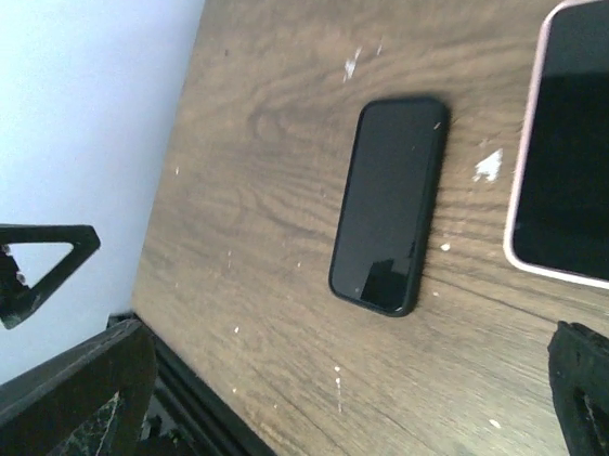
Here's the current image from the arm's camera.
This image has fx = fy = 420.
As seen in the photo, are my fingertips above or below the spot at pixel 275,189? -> below
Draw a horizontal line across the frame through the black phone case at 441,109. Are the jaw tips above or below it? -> below
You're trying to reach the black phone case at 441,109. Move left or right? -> right
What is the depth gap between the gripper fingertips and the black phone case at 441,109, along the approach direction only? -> 20.8 centimetres
